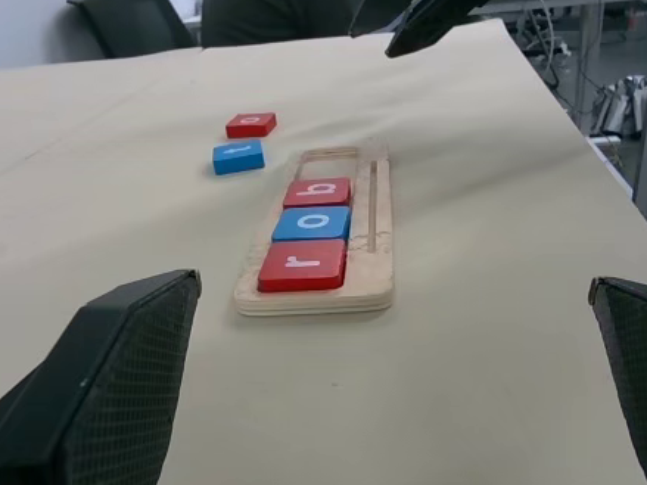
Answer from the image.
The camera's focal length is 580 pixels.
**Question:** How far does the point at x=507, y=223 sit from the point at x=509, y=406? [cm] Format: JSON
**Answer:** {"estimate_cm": 12.5}

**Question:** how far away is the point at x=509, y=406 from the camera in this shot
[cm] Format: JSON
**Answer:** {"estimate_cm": 17.4}

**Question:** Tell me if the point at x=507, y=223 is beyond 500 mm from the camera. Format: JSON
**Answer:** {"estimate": false}

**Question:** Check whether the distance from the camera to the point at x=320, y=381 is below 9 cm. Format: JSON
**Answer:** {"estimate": false}

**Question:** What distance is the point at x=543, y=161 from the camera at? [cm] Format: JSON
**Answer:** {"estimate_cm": 33.6}

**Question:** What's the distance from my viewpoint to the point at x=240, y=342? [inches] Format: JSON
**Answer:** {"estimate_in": 8.9}

